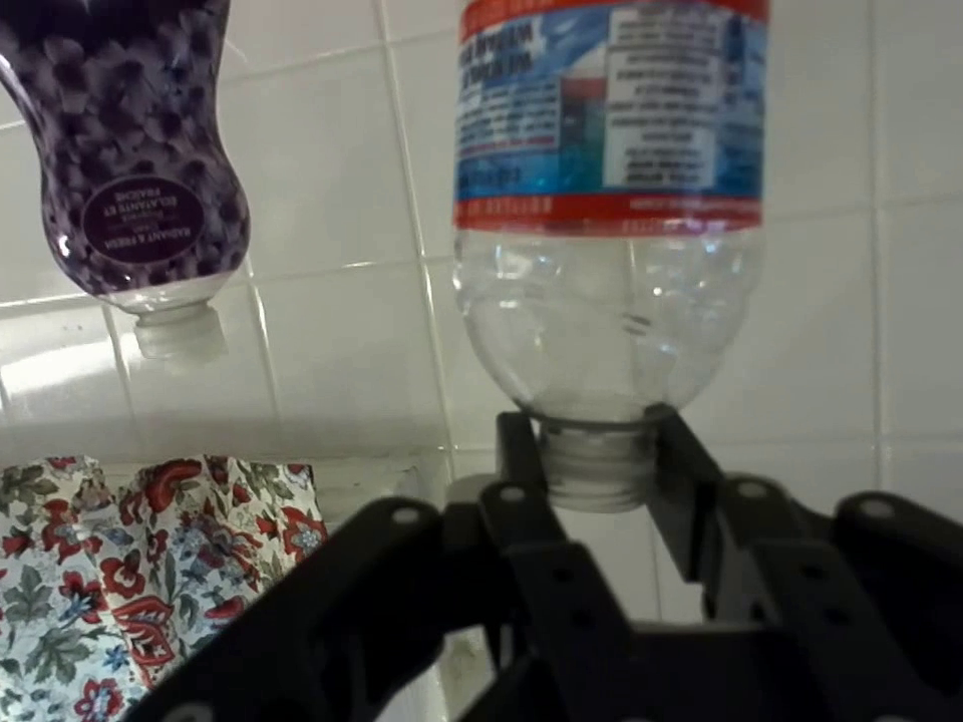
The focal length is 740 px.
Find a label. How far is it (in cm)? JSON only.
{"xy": [611, 96], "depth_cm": 12.8}
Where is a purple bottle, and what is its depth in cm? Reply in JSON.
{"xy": [103, 63], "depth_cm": 22.9}
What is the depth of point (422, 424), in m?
0.423
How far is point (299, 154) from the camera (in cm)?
40.0
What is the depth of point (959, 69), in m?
0.298
